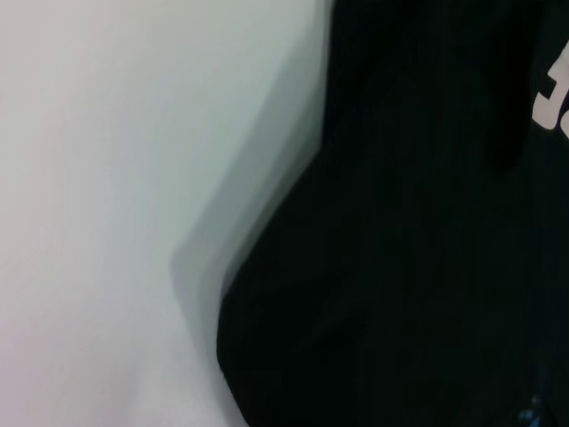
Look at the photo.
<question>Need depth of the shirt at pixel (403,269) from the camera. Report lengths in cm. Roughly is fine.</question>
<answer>About 20 centimeters</answer>
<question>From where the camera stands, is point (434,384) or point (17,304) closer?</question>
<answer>Point (17,304)</answer>
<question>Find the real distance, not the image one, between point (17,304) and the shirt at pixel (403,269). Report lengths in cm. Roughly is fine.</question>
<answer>About 13 centimeters</answer>
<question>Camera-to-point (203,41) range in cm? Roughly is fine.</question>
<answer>About 15 centimeters</answer>
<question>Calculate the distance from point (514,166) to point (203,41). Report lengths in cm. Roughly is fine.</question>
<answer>About 14 centimeters</answer>
